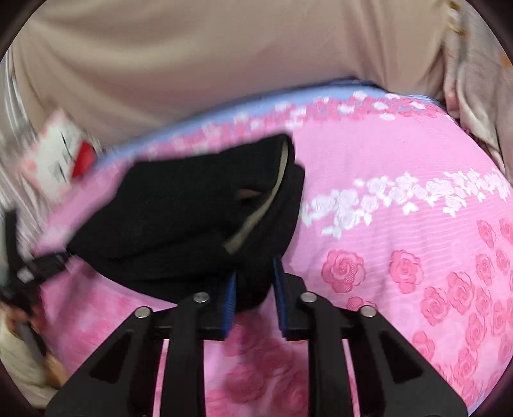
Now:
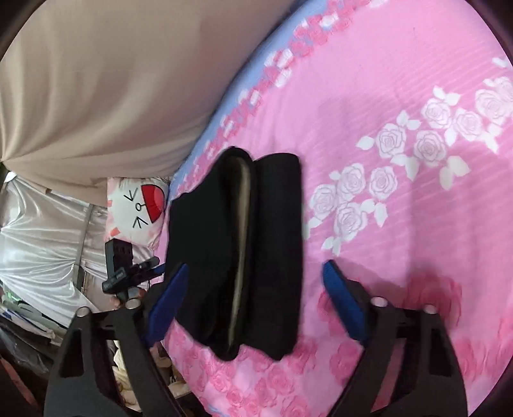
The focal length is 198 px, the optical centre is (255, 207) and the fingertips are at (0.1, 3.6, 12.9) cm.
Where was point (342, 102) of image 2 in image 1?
[345, 156]
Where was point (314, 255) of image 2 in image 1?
[315, 237]
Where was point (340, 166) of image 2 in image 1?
[339, 188]
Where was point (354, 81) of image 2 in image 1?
[356, 150]
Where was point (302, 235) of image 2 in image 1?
[302, 222]
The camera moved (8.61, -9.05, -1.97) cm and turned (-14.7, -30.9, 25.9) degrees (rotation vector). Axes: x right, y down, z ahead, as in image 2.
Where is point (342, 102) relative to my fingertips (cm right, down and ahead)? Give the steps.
Match in image 1: (345, 156)
Lens distortion: large, but it has little effect on this depth
Without the rotation = (345, 156) rotated by (14.7, 30.9, -25.9) degrees = (492, -55)
Disparity in y = -55 - 102 = -157 px
Pixels from centre = -55 - 207 = -262 px
Depth = (focal length × move down - pixels from centre × move ahead) / disparity = (198 × (-9.05) - (-262) × (-1.97)) / (-157) = (-1791.9 - 516.14) / (-157) = -2308.04 / (-157) = 14.7 cm
Right of the camera ≈ 7.9 cm
Down from the camera ≈ -9.5 cm
From the fingertips = (right, down, depth) - fingertips = (7.9, -9.5, 14.7) - (0.1, 3.6, 12.9) = (7.8, -13.1, 1.8) cm
Is that point where the fingertips would close? no
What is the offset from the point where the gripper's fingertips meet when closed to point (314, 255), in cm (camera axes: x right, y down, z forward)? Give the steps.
Match in image 1: (315, 237)
Lens distortion: small
Without the rotation = (315, 237) rotated by (14.7, 30.9, -25.9) degrees = (469, 114)
Disparity in x = 469 - 314 = 155 px
Pixels from centre = 469 - 255 = 214 px
Depth = (focal length × move right - pixels from centre × move ahead) / disparity = (198 × 8.61 - 214 × (-1.97)) / 155 = (1704.78 - (-421.58)) / 155 = 2126.36 / 155 = 13.7 cm
Right of the camera ≈ 4.3 cm
Down from the camera ≈ 3.5 cm
From the fingertips = (right, down, depth) - fingertips = (4.3, 3.5, 13.7) - (0.1, 3.6, 12.9) = (4.2, -0.1, 0.8) cm
Is that point where the fingertips would close? maybe
